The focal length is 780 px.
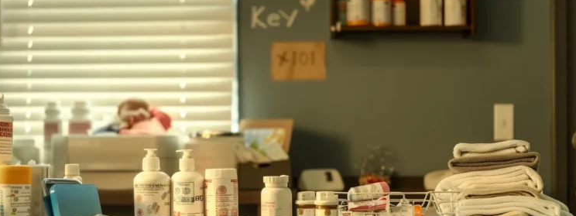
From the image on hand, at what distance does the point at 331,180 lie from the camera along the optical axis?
2.95 metres

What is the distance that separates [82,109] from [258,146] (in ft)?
2.47

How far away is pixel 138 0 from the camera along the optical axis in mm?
3203

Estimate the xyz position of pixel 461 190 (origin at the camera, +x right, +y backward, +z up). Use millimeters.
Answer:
(344, -1552, -164)

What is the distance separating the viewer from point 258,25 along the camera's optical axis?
313 cm

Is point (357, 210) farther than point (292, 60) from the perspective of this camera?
No

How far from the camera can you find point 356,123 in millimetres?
3123

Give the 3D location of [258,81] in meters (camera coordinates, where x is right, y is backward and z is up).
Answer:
(-0.12, -3.13, 0.11)

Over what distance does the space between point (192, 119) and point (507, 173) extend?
181cm

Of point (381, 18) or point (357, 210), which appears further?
point (381, 18)

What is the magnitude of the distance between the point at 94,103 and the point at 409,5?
1.34m

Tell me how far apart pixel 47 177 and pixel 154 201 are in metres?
0.23

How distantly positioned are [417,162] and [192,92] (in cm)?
95

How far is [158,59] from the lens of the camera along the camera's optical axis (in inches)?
126

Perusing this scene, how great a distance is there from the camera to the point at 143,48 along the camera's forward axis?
3.20 m

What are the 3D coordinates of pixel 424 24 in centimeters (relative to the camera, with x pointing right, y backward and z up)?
(52, -299, 32)

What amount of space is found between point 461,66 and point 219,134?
1023 millimetres

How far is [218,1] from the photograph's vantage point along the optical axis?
3.17 m

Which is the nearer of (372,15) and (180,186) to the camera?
(180,186)

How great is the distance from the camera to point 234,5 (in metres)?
3.16

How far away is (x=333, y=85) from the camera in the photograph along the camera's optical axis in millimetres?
3123
